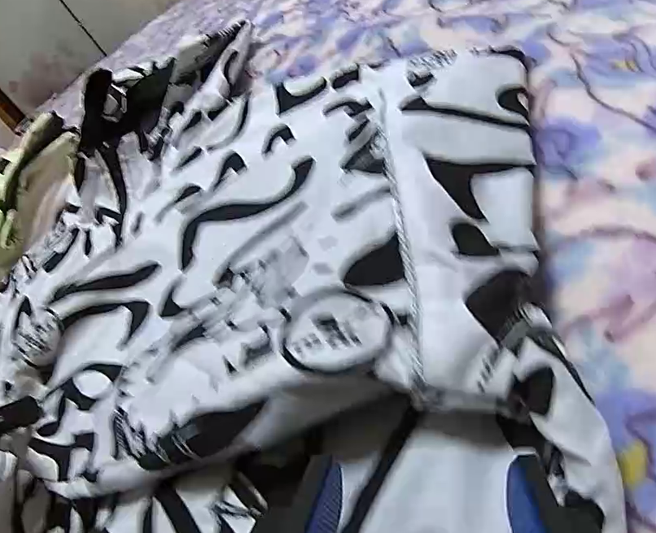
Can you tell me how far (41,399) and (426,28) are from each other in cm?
40.3

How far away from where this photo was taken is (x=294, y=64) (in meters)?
0.445

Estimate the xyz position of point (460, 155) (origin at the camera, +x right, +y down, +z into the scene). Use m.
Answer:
(0.060, -0.053, 0.226)

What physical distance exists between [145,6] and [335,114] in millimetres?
2106

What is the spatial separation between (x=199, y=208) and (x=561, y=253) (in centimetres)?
25.0

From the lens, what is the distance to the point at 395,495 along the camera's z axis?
152 mm

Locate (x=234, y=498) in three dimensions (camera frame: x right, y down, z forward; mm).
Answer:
(-41, 92, 186)

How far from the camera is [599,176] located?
200 millimetres

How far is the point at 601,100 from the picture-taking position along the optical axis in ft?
0.746

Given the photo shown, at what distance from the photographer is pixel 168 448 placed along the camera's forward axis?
7.62 inches

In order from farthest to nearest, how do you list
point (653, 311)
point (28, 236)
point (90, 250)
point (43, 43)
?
point (43, 43)
point (28, 236)
point (90, 250)
point (653, 311)

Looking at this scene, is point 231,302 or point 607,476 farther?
point 231,302

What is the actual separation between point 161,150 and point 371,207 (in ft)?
1.025

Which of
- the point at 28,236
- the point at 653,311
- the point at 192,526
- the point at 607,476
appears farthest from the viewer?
the point at 28,236

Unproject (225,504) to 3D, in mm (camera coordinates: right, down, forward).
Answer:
(-46, 95, 186)

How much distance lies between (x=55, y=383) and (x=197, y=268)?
14.4 centimetres

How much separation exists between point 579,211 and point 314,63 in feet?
0.986

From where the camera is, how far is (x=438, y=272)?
0.580 ft

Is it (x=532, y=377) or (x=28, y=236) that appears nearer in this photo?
(x=532, y=377)

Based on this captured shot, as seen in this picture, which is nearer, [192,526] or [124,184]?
[192,526]

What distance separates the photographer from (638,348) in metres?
0.146

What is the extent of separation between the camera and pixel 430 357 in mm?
153

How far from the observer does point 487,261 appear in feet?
0.577
